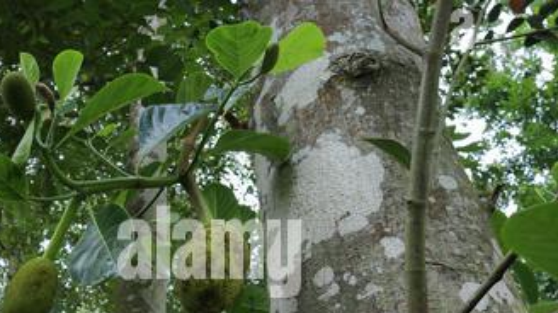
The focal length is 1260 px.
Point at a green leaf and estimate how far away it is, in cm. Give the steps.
Pixel: (116, 97)
Edges: (72, 130), (153, 79)
Size in pixels = √((153 − 72)² + (130 − 79)²) = 96 px
Real size ≈ 11.3 cm
Distance = focal length × real size ÷ size in pixels = 1260 × 11.3 ÷ 96 = 148.3 cm
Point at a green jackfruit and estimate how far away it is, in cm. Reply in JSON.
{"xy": [210, 286], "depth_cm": 141.3}
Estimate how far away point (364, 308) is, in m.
1.365
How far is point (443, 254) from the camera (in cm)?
139.4
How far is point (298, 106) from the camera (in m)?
1.609
